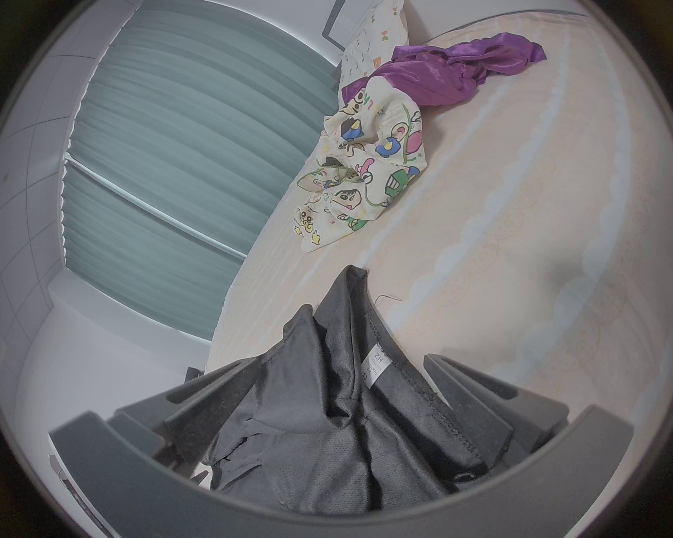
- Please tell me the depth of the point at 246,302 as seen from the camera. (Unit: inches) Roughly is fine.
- It's about 23 in away.
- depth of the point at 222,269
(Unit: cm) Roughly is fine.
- Roughly 162 cm from the viewpoint.
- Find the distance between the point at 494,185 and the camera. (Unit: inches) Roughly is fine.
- Roughly 4 in.
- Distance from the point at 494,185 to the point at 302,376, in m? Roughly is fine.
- ~0.23 m
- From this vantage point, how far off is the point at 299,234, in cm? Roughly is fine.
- 37 cm or so.
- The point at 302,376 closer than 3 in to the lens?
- No
